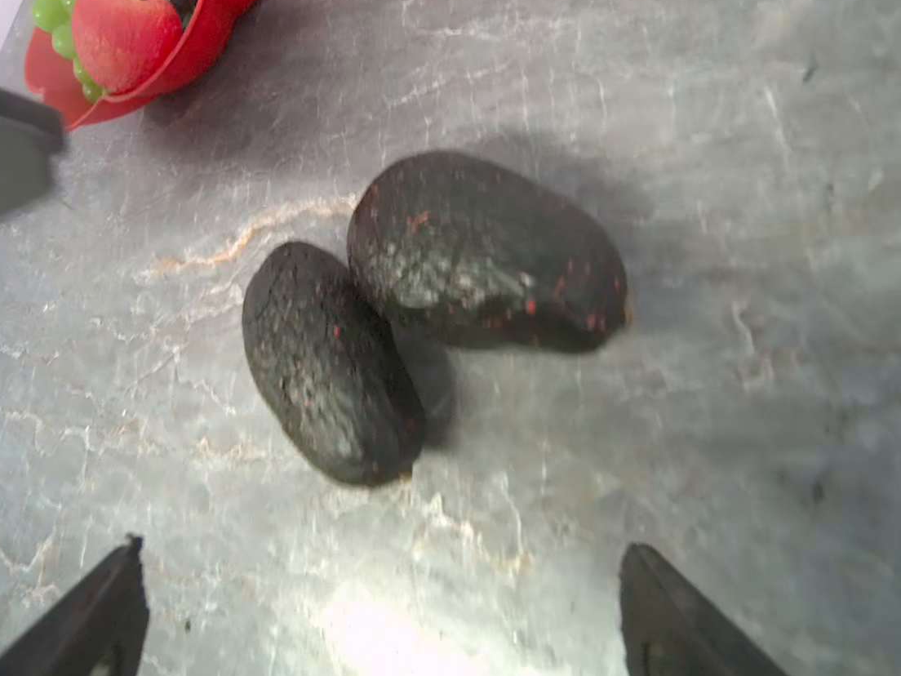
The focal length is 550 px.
Operator: What distance is the dark bumpy avocado near [483, 263] from the camera at in metres?
Robot: Around 0.152 m
Operator: What's the range from the camera to the small red apple near [124, 21] in metres?
Robot: Around 0.284 m
Operator: Give the true size of the dark bumpy avocado near [483, 263] along its longest axis. In metres, please.
Robot: Around 0.085 m
